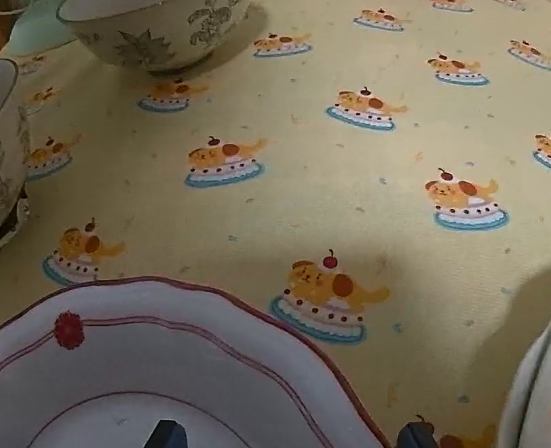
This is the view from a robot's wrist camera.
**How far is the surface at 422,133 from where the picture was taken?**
Estimated at 0.207 m.

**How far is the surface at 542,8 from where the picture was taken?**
Estimated at 0.322 m.

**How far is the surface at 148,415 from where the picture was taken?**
Estimated at 0.129 m.

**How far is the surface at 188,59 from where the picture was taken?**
Estimated at 0.235 m.

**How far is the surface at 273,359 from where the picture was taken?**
Estimated at 0.113 m.

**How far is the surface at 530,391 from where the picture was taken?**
Estimated at 0.092 m.

